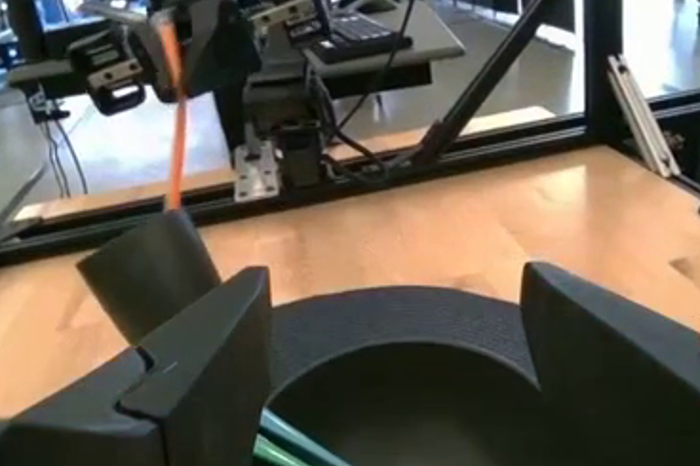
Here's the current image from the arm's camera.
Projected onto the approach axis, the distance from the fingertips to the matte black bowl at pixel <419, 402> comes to 0.176 meters.
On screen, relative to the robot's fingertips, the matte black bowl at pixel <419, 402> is lower.
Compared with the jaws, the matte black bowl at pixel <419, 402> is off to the right.
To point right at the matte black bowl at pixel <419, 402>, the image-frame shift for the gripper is down.
